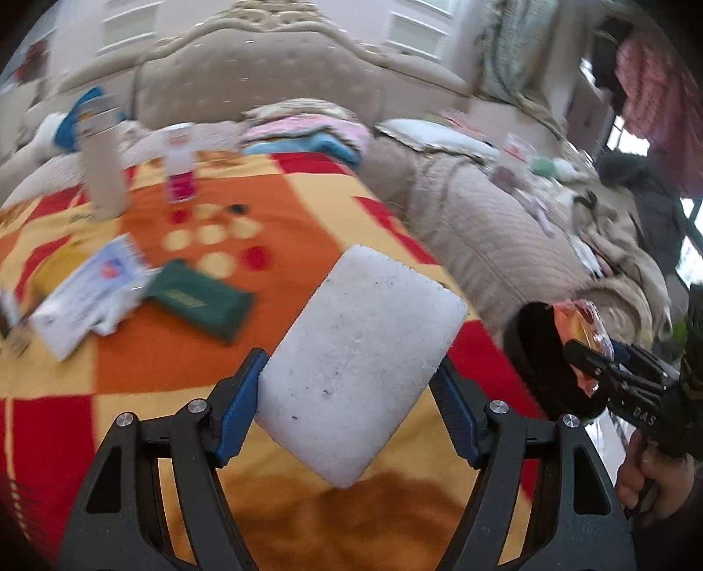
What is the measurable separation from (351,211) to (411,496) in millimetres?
325

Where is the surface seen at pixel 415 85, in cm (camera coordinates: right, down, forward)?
(45.5, -135.5, 140.2)

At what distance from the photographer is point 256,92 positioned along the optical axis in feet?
3.633

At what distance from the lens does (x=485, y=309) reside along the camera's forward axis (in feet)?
2.759

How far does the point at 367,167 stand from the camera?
1031 mm

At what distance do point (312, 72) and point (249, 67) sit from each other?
344mm

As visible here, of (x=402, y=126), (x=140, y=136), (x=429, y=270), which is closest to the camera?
(x=429, y=270)

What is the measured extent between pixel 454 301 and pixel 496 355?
6.81 inches

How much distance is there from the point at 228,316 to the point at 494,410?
0.597ft

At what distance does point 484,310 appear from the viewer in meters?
0.849

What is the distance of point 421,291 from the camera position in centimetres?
9.9

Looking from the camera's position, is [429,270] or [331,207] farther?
[331,207]

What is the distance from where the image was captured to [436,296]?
0.318 ft

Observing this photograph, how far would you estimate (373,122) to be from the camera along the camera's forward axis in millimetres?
1490

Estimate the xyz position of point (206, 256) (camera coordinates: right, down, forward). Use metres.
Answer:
(-0.141, -0.031, 0.243)

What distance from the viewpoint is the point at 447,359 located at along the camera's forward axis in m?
0.104

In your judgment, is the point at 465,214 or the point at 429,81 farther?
the point at 429,81

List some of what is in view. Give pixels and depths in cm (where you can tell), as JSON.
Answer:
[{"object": "small pink bottle", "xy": [180, 165], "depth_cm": 27.9}, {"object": "tall white bottle", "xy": [103, 171]}, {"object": "black bin", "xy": [549, 360]}, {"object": "green pouch", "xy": [202, 299], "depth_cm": 19.1}, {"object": "white paper packet", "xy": [88, 294]}, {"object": "white foam block", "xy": [360, 365], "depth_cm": 9.2}]
